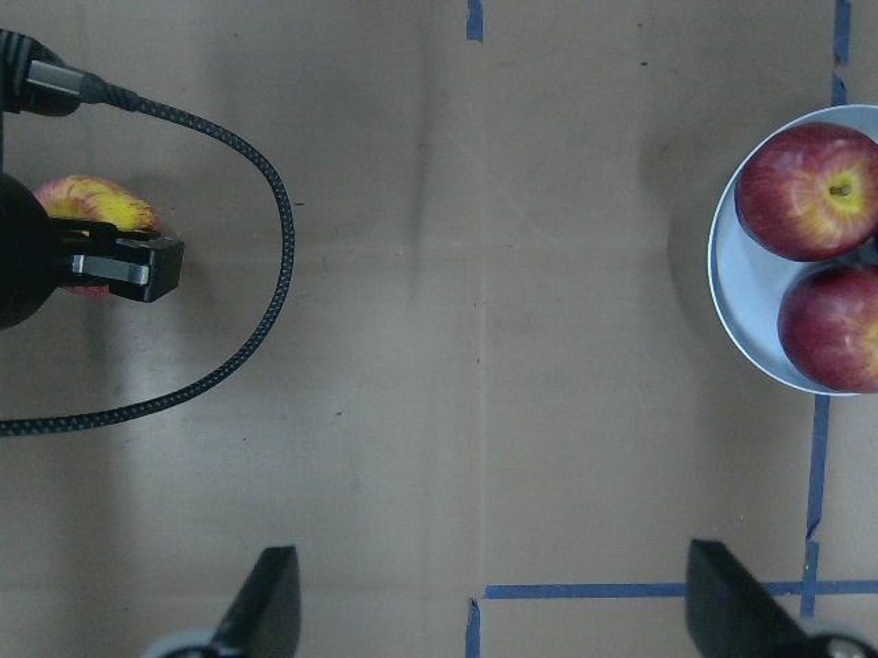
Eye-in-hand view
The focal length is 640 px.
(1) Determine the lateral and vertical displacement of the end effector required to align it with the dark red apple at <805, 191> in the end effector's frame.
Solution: 187 mm to the right; 115 mm up.
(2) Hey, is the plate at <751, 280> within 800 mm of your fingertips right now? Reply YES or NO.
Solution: YES.
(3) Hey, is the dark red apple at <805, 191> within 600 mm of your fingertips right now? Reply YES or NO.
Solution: YES.
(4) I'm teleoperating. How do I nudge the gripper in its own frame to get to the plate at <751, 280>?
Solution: 187 mm to the right; 64 mm up; 264 mm forward.
